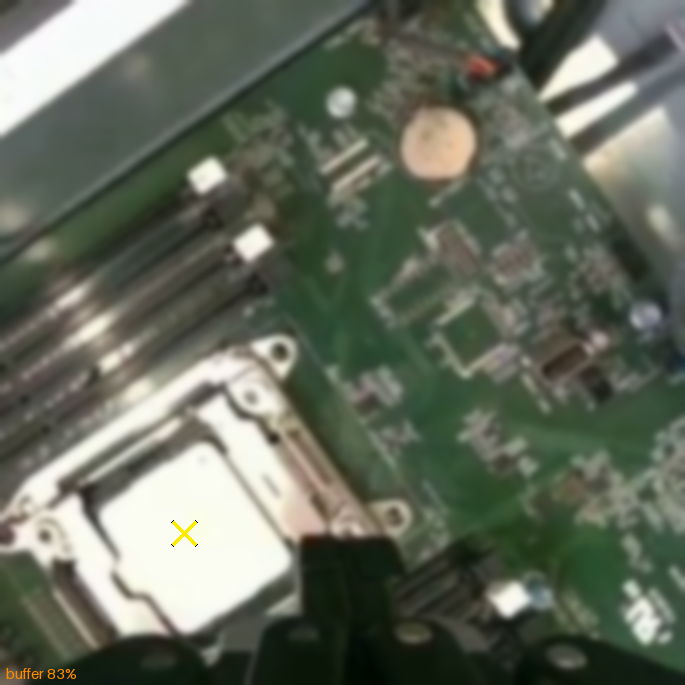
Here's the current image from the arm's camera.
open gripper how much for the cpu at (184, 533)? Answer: ~4.4cm
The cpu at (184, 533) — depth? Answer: ~23.8cm
